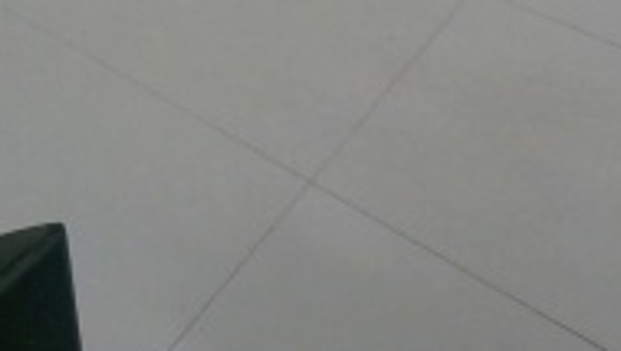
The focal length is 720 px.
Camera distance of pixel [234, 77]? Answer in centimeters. About 24.3 centimeters.
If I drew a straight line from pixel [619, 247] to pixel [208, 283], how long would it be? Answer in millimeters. About 113 millimeters.
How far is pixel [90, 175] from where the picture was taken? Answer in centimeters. About 23.1 centimeters.
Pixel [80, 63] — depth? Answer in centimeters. About 25.9 centimeters.
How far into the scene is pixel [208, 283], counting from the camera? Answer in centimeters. About 20.3 centimeters.
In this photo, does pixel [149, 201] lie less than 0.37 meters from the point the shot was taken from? Yes.
